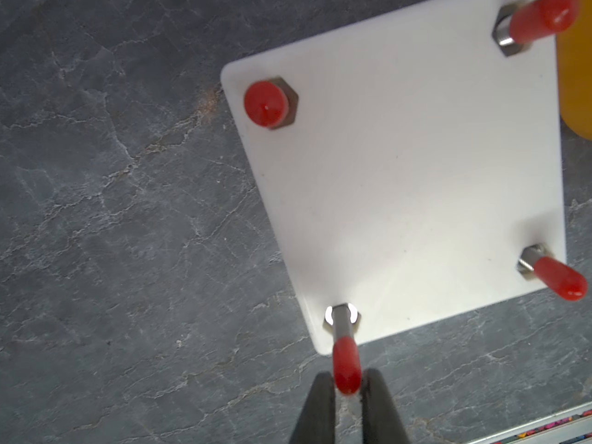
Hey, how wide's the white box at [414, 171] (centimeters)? 10.5 cm
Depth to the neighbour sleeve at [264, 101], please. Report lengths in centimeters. 7.9 cm
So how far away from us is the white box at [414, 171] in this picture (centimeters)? 10.7 cm
